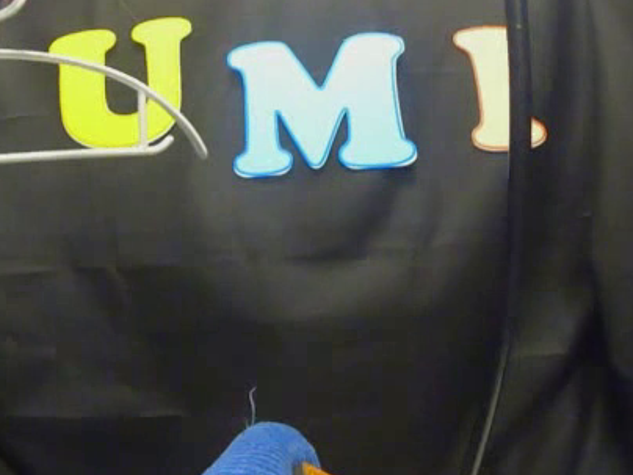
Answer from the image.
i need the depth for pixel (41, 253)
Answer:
approximately 0.970 meters
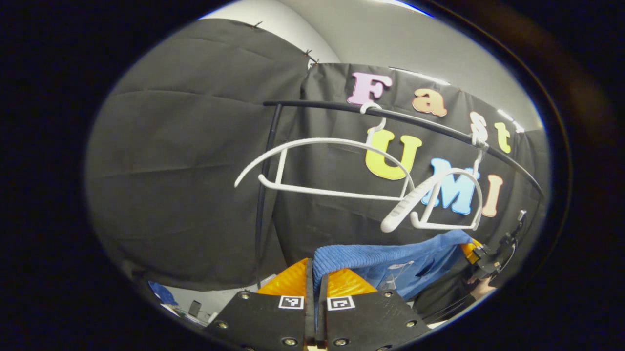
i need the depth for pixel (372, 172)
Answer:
approximately 0.860 meters
